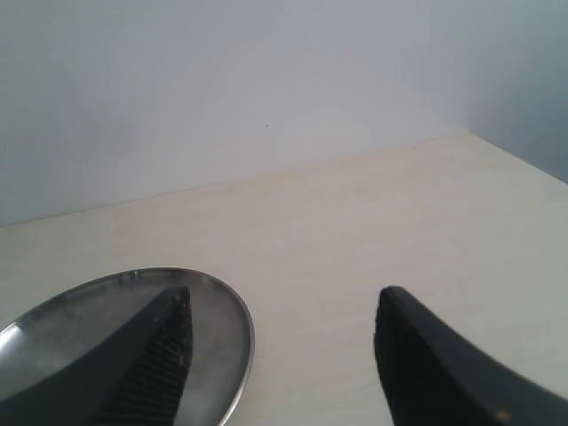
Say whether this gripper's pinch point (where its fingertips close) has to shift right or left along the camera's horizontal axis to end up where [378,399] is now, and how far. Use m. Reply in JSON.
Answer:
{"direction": "right", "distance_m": 0.069}

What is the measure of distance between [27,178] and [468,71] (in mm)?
704

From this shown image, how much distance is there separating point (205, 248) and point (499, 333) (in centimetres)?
33.5

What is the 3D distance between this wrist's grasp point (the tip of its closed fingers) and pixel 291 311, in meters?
0.313

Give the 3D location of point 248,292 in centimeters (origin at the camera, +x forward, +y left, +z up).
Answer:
(45.8, 3.5, -10.2)

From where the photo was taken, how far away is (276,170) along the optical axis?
0.734 m

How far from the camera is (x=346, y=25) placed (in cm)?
63.1

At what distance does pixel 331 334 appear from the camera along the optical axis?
0.390 metres

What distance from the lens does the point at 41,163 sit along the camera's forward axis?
66.0 cm

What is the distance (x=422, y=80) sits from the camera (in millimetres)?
696

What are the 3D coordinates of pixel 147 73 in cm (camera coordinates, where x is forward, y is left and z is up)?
(61.8, 19.0, 17.2)

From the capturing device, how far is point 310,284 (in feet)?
1.494

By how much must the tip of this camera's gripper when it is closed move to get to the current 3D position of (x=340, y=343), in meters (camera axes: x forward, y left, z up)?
(0.259, -0.048, -0.094)

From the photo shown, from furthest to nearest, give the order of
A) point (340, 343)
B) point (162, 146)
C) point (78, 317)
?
point (162, 146) → point (78, 317) → point (340, 343)

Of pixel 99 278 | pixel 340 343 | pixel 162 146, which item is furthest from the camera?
pixel 162 146

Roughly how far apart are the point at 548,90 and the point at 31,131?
2.696 ft

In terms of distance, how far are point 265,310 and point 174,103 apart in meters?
0.360

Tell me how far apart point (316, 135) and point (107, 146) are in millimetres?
324

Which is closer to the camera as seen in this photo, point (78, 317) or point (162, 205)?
point (78, 317)

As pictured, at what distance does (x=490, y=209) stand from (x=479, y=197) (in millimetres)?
30

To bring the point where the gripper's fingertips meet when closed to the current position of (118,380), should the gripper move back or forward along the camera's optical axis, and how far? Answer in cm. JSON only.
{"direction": "back", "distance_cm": 4.8}

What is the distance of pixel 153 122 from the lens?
657mm

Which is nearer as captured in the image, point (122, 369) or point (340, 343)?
point (122, 369)

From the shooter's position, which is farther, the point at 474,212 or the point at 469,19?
the point at 469,19

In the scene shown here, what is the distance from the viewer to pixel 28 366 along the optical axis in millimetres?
401

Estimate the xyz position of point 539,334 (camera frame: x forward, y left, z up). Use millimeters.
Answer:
(360, -209, -113)

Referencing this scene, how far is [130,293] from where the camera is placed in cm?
47.7
